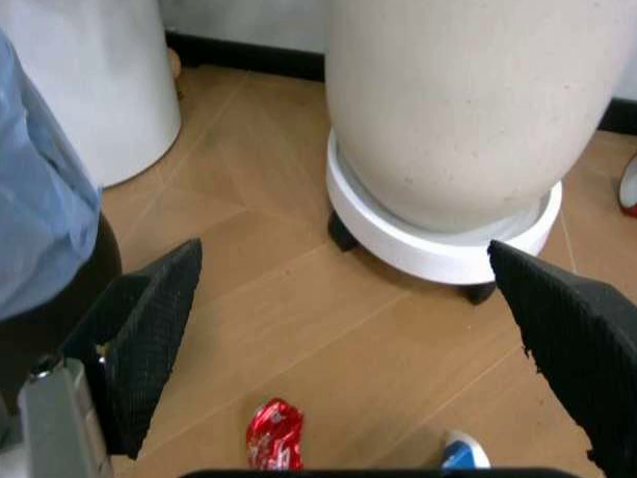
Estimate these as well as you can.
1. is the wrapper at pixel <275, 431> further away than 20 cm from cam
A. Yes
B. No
A. Yes
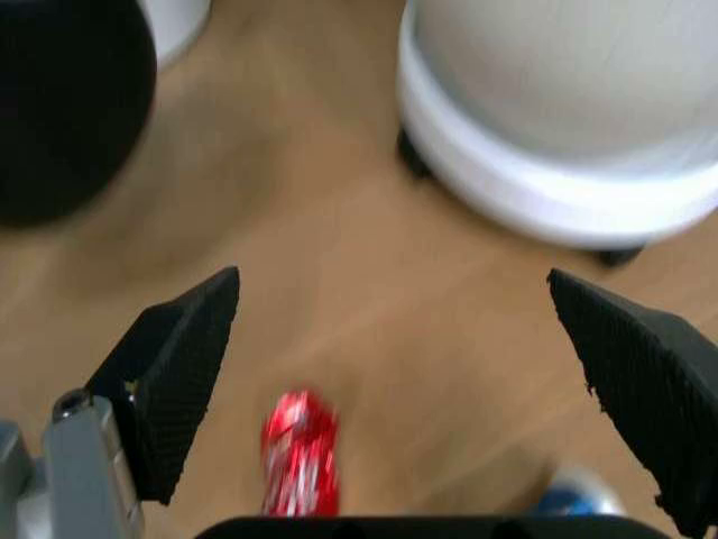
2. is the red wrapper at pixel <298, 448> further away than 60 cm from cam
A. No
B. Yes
A. No
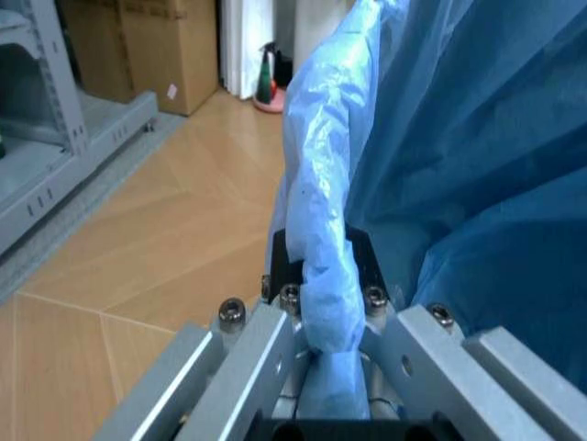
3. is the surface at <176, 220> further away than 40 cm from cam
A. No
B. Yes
B. Yes
